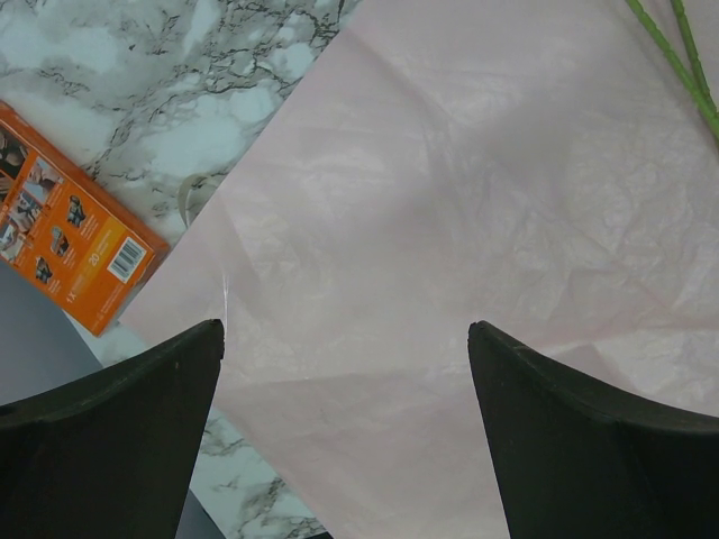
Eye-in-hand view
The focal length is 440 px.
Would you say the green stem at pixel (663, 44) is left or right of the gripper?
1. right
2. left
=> 1. right
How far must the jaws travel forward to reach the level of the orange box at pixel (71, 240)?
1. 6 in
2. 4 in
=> 1. 6 in
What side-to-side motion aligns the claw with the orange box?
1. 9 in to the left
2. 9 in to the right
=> 1. 9 in to the left
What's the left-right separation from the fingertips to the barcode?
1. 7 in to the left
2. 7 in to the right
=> 1. 7 in to the left
